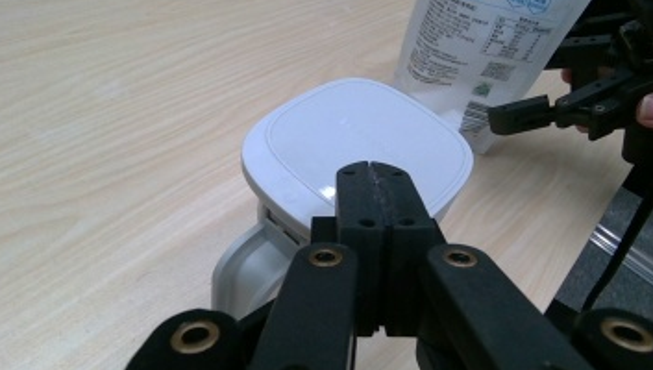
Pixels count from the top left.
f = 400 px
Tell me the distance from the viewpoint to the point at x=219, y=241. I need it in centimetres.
Approximately 25 centimetres
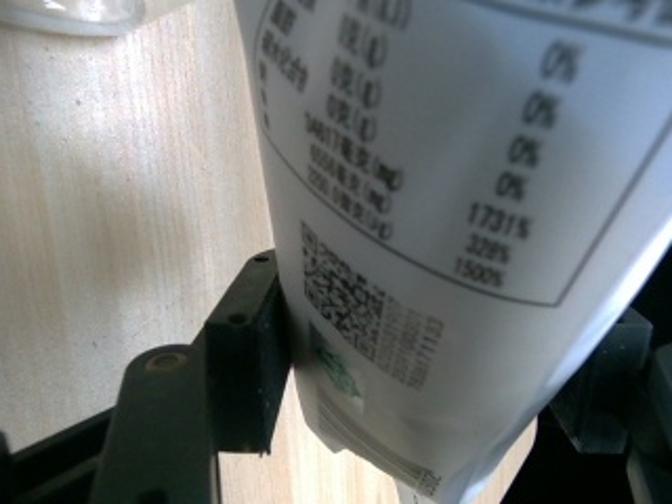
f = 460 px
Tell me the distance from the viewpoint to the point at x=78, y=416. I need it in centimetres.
Approximately 14 centimetres
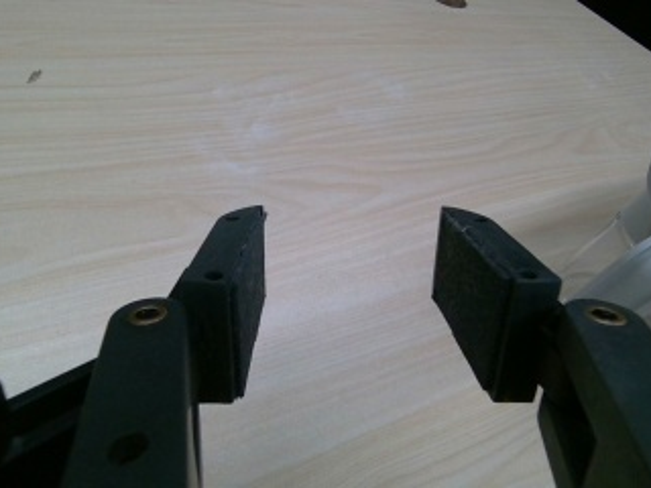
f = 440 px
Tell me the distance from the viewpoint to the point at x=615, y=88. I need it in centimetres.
Approximately 47 centimetres
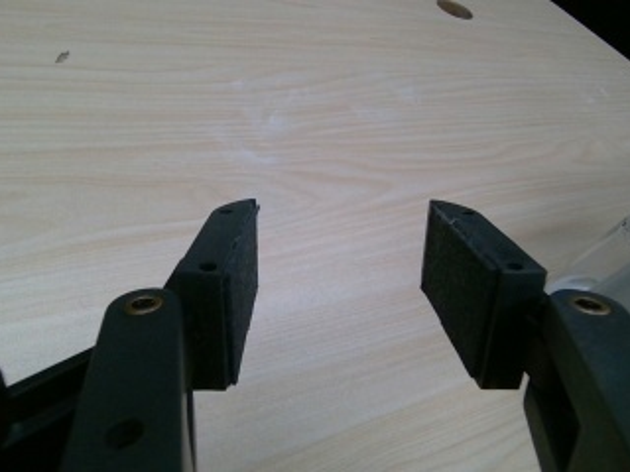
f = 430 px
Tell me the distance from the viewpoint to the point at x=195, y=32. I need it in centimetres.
Approximately 34 centimetres
